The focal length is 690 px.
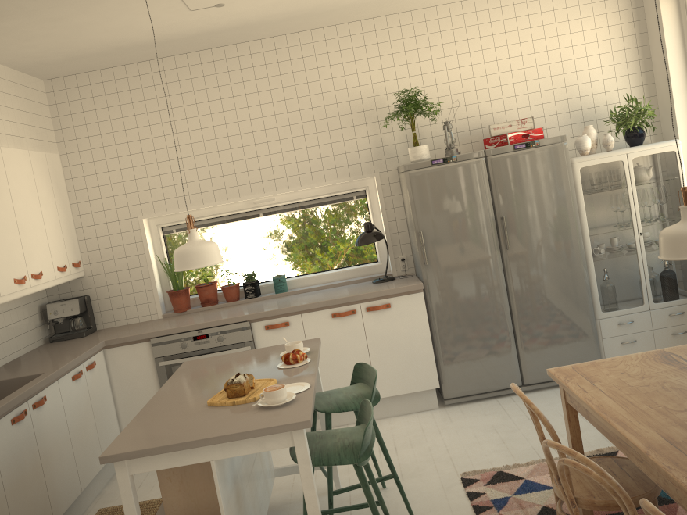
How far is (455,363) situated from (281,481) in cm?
151

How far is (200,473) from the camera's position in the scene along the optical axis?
108 inches

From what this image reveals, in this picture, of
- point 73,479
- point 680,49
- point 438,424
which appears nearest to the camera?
point 73,479

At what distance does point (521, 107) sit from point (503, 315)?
1.61 metres

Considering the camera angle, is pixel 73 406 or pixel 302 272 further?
pixel 302 272

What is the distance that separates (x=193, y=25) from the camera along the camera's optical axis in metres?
4.50

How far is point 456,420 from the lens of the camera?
4.70 m

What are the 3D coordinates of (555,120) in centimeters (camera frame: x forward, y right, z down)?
(530, 161, -104)

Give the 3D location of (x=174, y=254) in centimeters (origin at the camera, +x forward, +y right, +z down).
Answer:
(308, -75, -1)

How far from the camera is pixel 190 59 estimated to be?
523cm

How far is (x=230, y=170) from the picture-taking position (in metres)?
5.31

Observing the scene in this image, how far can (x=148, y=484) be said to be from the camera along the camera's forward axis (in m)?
4.54

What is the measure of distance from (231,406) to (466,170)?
2.63 metres

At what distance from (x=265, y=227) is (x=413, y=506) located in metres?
2.66

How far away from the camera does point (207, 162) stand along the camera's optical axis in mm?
5309

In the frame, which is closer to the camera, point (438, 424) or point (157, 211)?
point (438, 424)

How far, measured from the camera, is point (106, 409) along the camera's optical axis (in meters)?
4.75

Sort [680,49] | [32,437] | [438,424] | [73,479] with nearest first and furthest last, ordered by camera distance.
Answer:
[32,437] → [73,479] → [438,424] → [680,49]

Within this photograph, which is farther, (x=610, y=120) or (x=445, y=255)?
(x=610, y=120)

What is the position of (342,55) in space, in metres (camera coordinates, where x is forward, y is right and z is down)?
(5.24, -0.01, -1.53)

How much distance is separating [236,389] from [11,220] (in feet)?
7.51

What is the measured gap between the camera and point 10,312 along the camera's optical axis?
4.79 meters

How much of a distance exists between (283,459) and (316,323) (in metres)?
0.93
